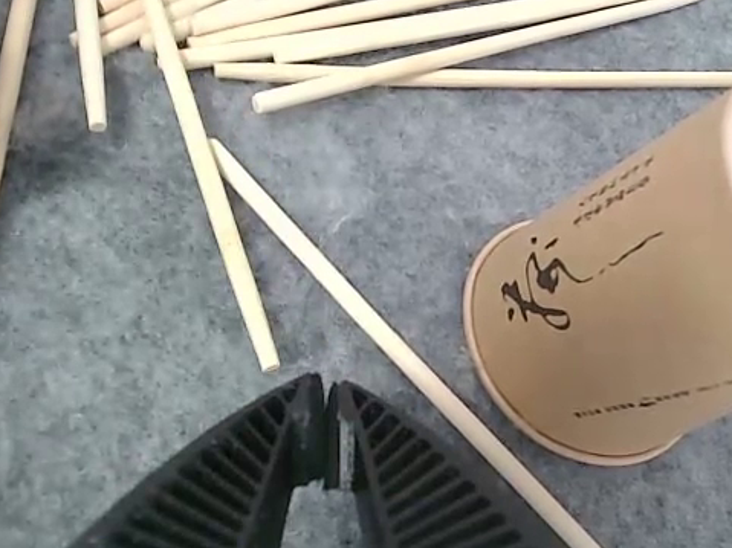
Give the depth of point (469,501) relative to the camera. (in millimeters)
97 mm.

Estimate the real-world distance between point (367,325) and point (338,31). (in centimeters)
8.6 cm.

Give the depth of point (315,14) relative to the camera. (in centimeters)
19.9 cm.

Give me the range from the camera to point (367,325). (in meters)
0.176 m.

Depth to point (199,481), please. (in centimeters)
10.3 cm.

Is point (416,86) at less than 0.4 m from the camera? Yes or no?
Yes.

